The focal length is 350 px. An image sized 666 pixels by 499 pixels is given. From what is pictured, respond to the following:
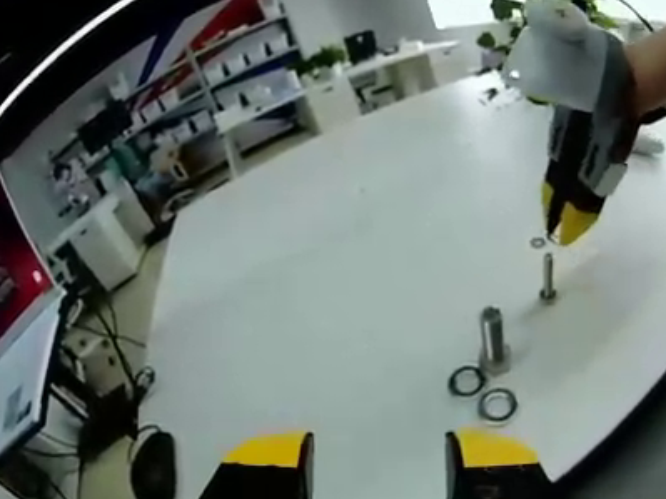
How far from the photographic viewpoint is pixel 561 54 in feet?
0.54

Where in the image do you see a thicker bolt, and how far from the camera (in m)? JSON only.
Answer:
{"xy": [493, 339], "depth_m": 0.272}

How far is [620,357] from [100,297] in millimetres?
4070

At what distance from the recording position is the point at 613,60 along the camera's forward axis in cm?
15.7

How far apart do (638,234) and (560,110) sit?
23.6cm

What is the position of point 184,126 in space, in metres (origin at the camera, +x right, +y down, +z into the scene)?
(-2.144, -1.775, 4.537)

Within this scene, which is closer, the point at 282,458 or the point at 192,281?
the point at 282,458

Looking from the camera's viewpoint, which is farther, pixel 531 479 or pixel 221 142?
pixel 221 142

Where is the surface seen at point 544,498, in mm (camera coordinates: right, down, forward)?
(47, 57, 55)

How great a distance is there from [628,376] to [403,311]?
261 millimetres

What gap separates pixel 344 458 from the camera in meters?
0.28

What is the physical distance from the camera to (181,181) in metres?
4.41

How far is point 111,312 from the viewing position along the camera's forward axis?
283.7cm

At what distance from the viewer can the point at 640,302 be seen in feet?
0.87

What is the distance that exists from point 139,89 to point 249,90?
171.6 cm

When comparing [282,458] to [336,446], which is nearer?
[282,458]

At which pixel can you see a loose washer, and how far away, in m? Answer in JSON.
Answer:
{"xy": [538, 244], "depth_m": 0.396}

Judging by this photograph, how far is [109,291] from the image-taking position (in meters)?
3.20

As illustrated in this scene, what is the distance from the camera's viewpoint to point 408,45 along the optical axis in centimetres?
304.6
